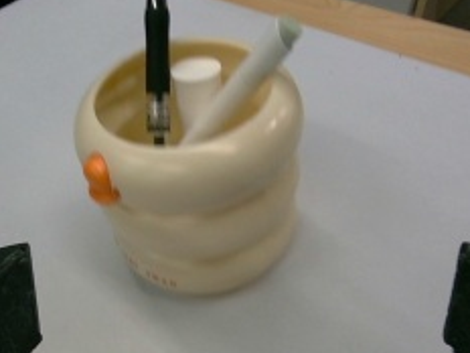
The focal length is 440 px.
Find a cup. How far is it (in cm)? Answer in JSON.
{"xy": [195, 201], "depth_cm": 17.1}
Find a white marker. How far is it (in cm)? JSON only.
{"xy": [270, 51], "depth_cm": 16.8}
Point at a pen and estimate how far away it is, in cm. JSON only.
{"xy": [157, 17], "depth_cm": 18.8}
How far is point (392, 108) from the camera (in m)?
0.313
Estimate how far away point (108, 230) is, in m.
0.277
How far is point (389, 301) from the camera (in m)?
0.224
